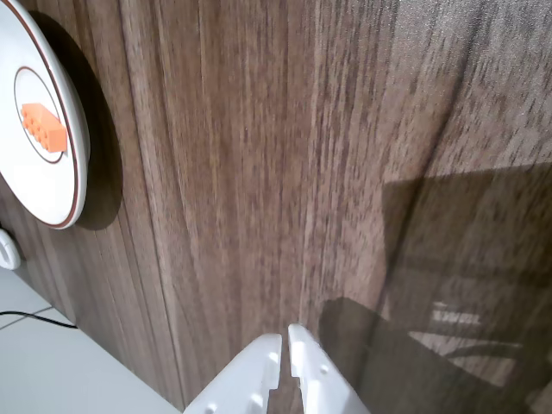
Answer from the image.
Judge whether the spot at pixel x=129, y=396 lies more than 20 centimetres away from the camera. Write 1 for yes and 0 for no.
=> 1
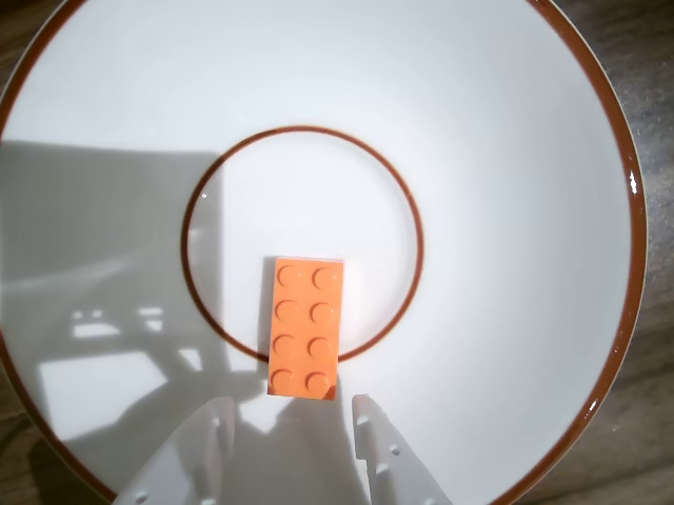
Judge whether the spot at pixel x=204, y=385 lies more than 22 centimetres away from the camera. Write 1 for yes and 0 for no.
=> 0
